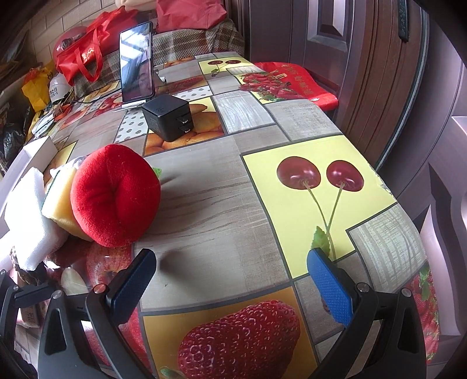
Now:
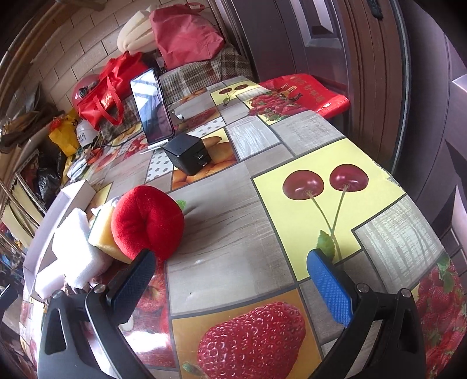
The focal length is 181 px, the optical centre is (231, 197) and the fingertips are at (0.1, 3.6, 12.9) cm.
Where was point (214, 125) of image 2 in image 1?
[199, 93]
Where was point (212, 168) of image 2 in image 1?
[194, 136]
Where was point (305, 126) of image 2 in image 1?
[302, 113]
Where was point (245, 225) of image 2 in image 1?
[233, 208]
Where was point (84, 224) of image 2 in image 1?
[40, 189]
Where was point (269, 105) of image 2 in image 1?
[263, 85]
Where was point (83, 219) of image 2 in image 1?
[39, 182]
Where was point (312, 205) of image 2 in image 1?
[308, 197]
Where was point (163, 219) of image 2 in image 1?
[138, 190]
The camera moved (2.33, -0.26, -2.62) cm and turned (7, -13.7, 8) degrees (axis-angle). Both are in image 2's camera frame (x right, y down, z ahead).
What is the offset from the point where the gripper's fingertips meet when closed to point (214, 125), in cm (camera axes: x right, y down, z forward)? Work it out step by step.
Match in image 1: (199, 93)
Lens distortion: too large to triangulate
Depth ~ 32.0 cm
Right of the camera ~ -3.3 cm
Down from the camera ~ -13.6 cm
From the fingertips = (right, down, depth) - fingertips = (-3.3, -13.6, 32.0) - (0.1, 3.6, 12.9) = (-3.4, -17.2, 19.1) cm
If I closed now, would that point be between the fingertips? no
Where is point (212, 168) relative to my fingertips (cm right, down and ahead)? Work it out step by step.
Match in image 1: (194, 136)
Lens distortion: too large to triangulate
Depth ~ 23.1 cm
Right of the camera = (x - centre x) * depth / focal length = (212 - 231) * 23.1 / 181 = -2.4 cm
Down from the camera = (y - centre y) * depth / focal length = (168 - 197) * 23.1 / 181 = -3.7 cm
From the fingertips = (right, down, depth) - fingertips = (-2.4, -3.7, 23.1) - (0.1, 3.6, 12.9) = (-2.5, -7.3, 10.2) cm
If I closed now, would that point be between the fingertips? no
